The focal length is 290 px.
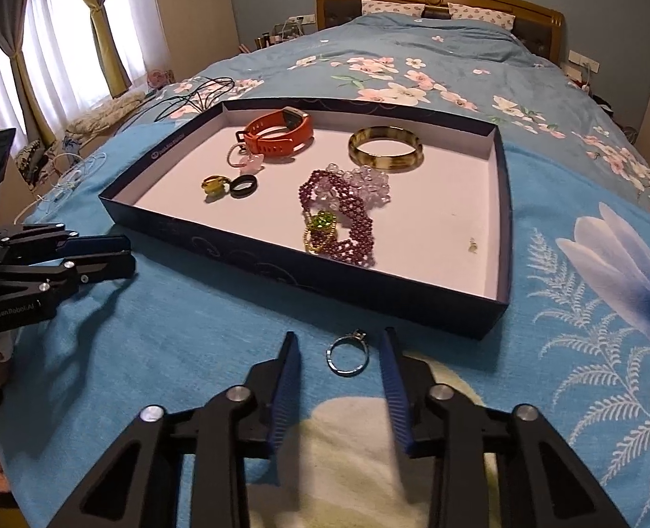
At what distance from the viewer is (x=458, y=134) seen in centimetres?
21.7

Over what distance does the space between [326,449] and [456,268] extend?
113 millimetres

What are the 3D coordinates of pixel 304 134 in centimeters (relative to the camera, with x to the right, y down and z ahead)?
(-1.9, -11.4, 23.9)

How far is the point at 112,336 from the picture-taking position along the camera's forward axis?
0.142 m

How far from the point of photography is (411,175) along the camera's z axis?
0.205 metres

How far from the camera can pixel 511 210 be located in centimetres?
13.1

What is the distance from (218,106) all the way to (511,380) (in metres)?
0.370

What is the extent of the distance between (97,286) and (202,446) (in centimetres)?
18.5

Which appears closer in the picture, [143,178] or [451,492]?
[451,492]

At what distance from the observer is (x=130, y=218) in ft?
0.615

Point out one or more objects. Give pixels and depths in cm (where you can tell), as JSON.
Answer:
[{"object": "silver ring", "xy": [345, 356]}, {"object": "purple beaded bracelet", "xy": [335, 220]}, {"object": "blue blanket", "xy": [193, 319], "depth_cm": 14.6}]

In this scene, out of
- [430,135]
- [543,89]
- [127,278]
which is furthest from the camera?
[543,89]

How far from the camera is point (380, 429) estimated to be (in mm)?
102

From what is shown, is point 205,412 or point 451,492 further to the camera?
point 205,412

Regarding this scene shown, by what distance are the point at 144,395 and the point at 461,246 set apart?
0.194 meters

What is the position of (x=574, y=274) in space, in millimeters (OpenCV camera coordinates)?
(154, 6, 132)

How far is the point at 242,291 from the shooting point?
154 mm

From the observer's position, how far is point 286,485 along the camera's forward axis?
91 mm
